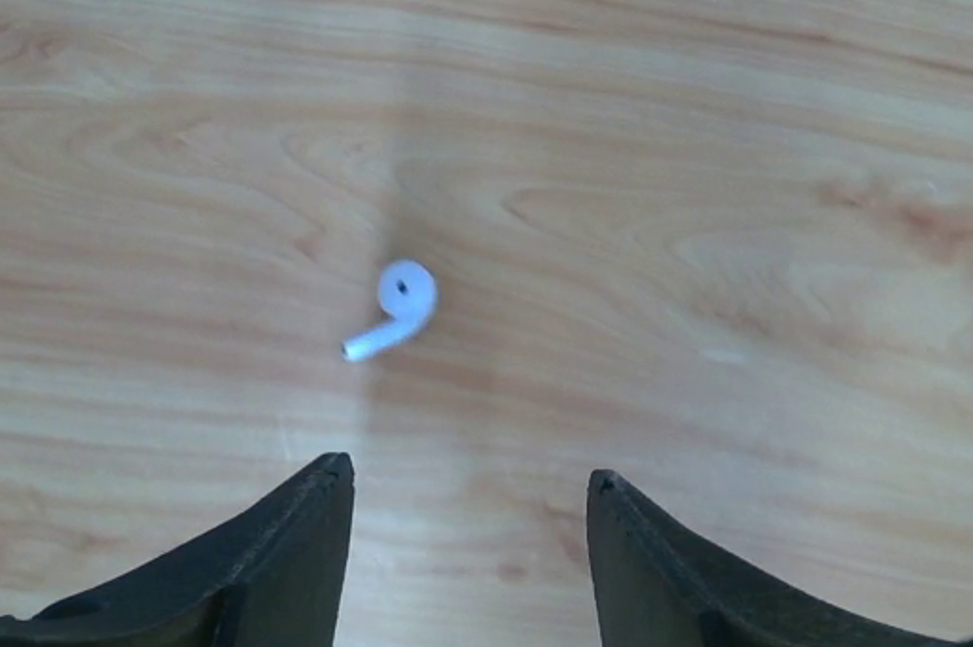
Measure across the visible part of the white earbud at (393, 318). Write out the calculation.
Actual size ~ 2.7 cm
Endpoints: (375, 354), (421, 267)
Size in pixels = sqrt((421 - 375)**2 + (354 - 267)**2) = 98 px
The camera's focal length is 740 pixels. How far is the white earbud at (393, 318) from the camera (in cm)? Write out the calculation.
Depth = focal length * actual size / size in pixels = 740 * 2.7 / 98 = 20.4 cm
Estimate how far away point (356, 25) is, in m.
0.196
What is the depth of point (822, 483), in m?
0.213
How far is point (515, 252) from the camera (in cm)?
20.4
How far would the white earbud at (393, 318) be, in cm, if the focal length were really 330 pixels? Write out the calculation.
Depth = focal length * actual size / size in pixels = 330 * 2.7 / 98 = 9.1 cm
